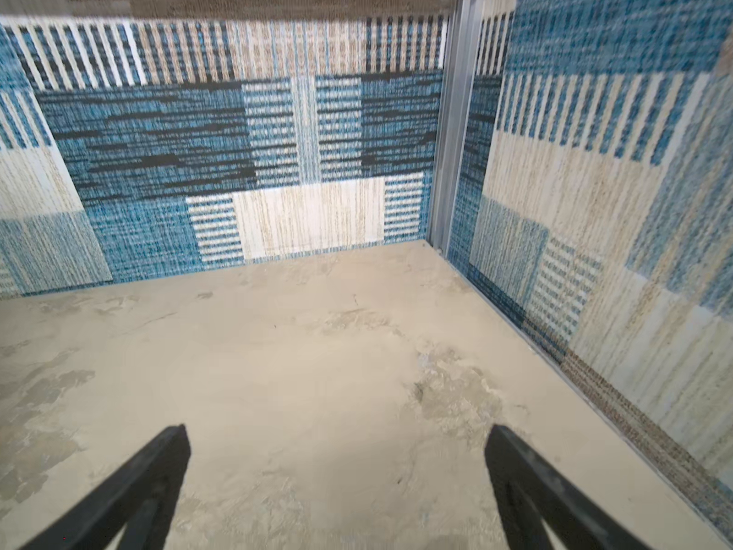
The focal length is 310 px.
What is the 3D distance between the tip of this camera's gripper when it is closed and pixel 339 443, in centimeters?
18.9

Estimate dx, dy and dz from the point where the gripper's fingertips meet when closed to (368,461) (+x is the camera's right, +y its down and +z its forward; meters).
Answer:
(0.009, 0.091, 0.159)

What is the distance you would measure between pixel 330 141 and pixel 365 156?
6.3 cm

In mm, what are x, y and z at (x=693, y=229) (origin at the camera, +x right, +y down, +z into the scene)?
(232, -30, 246)

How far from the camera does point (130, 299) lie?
16.24 inches

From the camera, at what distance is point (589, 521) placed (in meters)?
0.068

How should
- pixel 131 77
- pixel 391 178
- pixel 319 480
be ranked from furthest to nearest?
pixel 391 178
pixel 131 77
pixel 319 480

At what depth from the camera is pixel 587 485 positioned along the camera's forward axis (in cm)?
25.2

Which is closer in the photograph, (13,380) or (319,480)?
(319,480)

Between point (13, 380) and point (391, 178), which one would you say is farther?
point (391, 178)

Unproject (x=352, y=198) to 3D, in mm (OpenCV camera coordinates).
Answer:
(-27, -125, 539)

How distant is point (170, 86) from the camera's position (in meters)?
0.388

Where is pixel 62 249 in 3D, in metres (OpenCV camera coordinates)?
(-0.465, -0.037, 0.428)

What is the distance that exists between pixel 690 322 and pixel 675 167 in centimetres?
10.8

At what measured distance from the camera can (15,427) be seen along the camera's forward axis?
0.834ft

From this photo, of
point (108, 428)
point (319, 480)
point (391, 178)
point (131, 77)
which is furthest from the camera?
point (391, 178)

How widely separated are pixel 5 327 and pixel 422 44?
0.680 meters

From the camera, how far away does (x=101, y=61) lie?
35.2 cm

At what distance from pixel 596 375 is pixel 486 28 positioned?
400mm

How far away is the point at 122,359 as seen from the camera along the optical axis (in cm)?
32.5

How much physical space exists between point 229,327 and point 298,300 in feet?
0.317

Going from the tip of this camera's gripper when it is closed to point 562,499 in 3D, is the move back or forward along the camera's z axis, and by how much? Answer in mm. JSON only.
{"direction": "back", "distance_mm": 22}

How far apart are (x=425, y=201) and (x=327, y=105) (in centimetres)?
23.3

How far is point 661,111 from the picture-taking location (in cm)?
25.5

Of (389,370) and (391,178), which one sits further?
(391,178)

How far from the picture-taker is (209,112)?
416 mm

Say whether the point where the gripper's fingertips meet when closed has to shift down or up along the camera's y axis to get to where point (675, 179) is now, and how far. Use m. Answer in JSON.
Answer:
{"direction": "up", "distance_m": 0.116}
